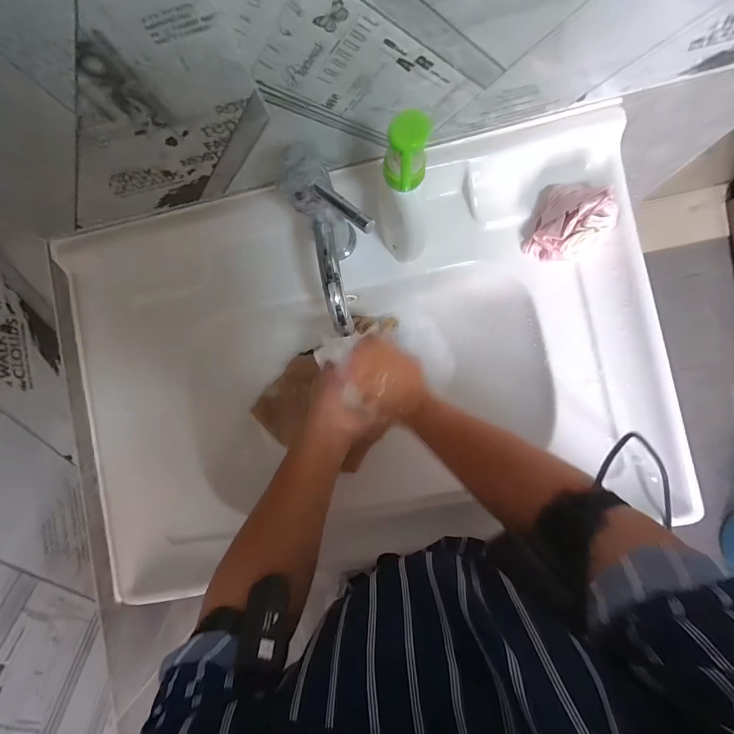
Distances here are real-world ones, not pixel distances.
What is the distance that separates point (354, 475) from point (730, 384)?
141.9 cm

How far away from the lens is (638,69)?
36.9cm

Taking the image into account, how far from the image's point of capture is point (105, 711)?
425 millimetres

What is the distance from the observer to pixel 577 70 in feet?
1.17

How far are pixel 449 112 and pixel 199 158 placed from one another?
0.26 m

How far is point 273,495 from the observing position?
386 mm

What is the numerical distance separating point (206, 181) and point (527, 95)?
356mm

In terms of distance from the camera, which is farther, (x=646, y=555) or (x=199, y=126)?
(x=199, y=126)

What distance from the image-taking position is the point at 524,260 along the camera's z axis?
18.28 inches

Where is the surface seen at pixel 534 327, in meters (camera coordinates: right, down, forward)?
(0.216, -0.051, 0.470)

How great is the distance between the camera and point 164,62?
26.7 centimetres

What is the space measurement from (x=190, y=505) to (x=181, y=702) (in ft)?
1.03

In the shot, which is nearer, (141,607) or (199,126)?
(199,126)

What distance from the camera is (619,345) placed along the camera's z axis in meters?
0.44

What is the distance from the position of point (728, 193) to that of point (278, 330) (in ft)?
5.12

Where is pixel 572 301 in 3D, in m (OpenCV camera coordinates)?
(0.258, -0.083, 0.458)

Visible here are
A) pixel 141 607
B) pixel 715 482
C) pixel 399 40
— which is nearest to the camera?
pixel 399 40

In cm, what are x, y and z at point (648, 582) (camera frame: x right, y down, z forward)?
(16.5, 12.6, 21.4)

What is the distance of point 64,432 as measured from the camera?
0.44 metres

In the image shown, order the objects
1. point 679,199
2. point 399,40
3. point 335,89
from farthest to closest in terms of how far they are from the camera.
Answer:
point 679,199
point 335,89
point 399,40

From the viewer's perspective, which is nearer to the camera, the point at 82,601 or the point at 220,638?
the point at 220,638

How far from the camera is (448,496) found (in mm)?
554

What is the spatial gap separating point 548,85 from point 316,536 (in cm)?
51.9
